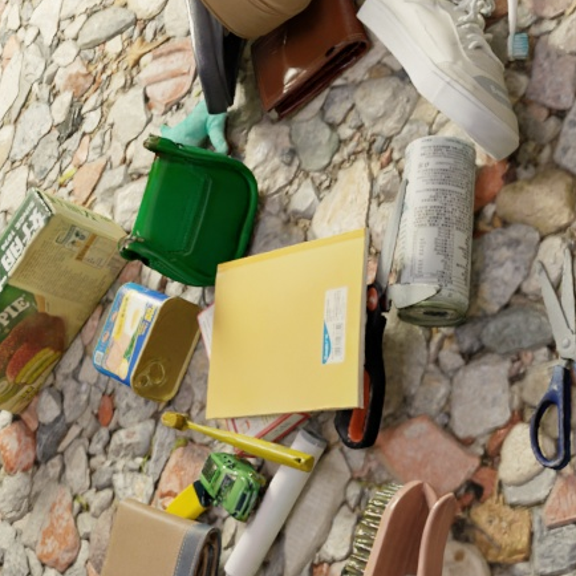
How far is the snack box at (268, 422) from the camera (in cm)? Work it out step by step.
Opposite edges: (199, 313), (298, 429)
Physical size across the view ≈ 13.7 cm
Size in the image = sqrt((298 - 199)^2 + (429 - 313)^2) = 153 px
Focal length ≈ 1220 px
Depth = focal length * physical size / size in the image = 1220 * 13.7 / 153 = 109.2 cm
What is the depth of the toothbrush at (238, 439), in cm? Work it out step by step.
Opposite edges: (161, 418), (314, 465)
Physical size across the view ≈ 13.9 cm
Size in the image = sqrt((314 - 161)^2 + (465 - 418)^2) = 160 px
Depth = focal length * physical size / size in the image = 1220 * 13.9 / 160 = 106.0 cm
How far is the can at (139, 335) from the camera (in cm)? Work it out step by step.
Opposite edges: (177, 297), (139, 395)
Physical size across the view ≈ 10.4 cm
Size in the image = sqrt((177 - 139)^2 + (395 - 297)^2) = 105 px
Depth = focal length * physical size / size in the image = 1220 * 10.4 / 105 = 120.8 cm
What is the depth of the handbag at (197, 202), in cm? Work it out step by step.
Opposite edges: (209, 149), (180, 283)
Physical size across the view ≈ 12.9 cm
Size in the image = sqrt((209 - 180)^2 + (283 - 149)^2) = 137 px
Depth = focal length * physical size / size in the image = 1220 * 12.9 / 137 = 114.9 cm
